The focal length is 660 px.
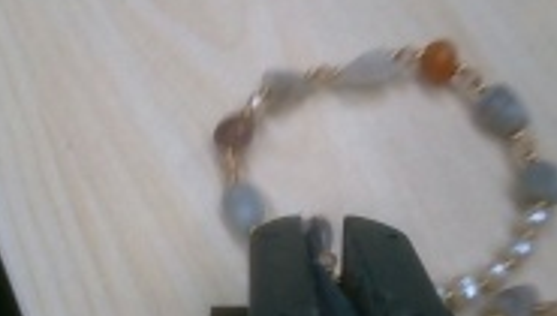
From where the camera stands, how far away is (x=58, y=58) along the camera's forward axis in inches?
5.82

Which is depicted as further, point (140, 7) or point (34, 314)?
point (140, 7)

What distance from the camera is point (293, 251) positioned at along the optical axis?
94 mm

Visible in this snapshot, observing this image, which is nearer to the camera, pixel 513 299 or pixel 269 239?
pixel 269 239

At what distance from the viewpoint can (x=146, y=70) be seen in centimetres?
14.6

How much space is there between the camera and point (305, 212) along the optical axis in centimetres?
13.2

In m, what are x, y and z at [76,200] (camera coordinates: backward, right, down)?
(-0.134, -0.042, 0.009)

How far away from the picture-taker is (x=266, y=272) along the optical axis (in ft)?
0.29

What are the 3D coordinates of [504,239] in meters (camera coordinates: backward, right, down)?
(-0.130, 0.045, 0.016)

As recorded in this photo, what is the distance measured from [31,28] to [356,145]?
7.9 cm

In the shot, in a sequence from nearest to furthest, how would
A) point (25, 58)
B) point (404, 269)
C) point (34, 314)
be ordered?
1. point (404, 269)
2. point (34, 314)
3. point (25, 58)

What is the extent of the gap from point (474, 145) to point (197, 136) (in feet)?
0.19

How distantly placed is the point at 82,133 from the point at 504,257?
0.09m

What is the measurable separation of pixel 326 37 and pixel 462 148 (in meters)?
0.04

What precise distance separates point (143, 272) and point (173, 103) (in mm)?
38

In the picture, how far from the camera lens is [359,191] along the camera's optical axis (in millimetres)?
134

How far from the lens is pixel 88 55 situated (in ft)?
0.49

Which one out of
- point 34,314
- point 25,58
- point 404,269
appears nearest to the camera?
point 404,269

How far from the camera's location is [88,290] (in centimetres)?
12.6

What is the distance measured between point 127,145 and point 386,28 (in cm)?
6.3

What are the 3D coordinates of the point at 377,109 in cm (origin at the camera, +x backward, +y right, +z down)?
(-14.2, 2.1, -1.0)

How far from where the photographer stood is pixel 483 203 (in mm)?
133
